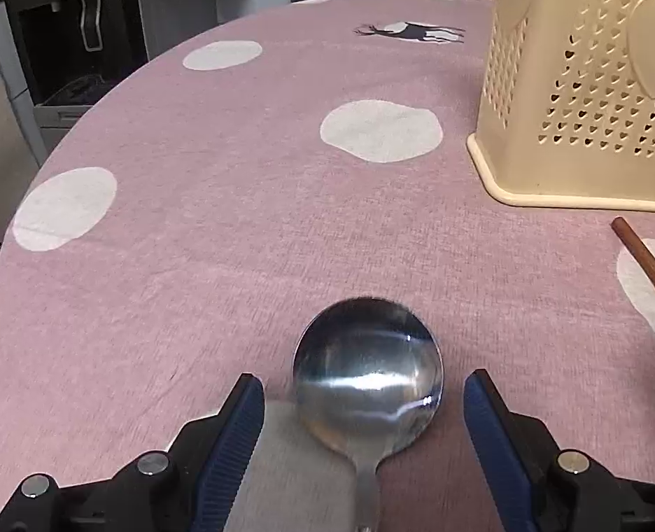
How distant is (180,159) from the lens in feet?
0.747

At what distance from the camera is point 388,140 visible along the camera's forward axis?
0.233 metres

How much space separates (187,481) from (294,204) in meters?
0.144

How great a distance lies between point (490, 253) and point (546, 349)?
0.163ft

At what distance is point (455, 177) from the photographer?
20.9 centimetres

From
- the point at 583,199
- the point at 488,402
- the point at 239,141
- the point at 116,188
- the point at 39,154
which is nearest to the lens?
the point at 488,402

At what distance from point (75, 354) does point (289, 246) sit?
10.0 centimetres

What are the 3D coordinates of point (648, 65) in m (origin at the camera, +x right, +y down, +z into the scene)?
(0.133, -0.086, 0.128)

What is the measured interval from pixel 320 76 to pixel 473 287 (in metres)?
0.205

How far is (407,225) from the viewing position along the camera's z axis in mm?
186

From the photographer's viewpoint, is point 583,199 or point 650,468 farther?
point 583,199

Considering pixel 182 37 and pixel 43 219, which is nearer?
pixel 43 219

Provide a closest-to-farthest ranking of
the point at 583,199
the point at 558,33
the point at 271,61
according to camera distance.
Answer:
the point at 558,33 → the point at 583,199 → the point at 271,61

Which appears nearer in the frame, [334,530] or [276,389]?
[334,530]

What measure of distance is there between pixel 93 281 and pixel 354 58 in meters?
0.258

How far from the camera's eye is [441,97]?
10.56 inches

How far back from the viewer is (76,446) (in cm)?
12.2

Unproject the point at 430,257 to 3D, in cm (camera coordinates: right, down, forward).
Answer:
(4.2, -0.3, 17.3)

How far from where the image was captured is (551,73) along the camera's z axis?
142 mm

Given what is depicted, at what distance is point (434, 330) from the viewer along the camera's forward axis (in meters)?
0.150

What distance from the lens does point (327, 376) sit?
0.392 ft

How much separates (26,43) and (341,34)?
0.652m

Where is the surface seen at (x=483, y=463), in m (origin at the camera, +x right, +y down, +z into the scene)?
(0.038, 0.049, 0.092)
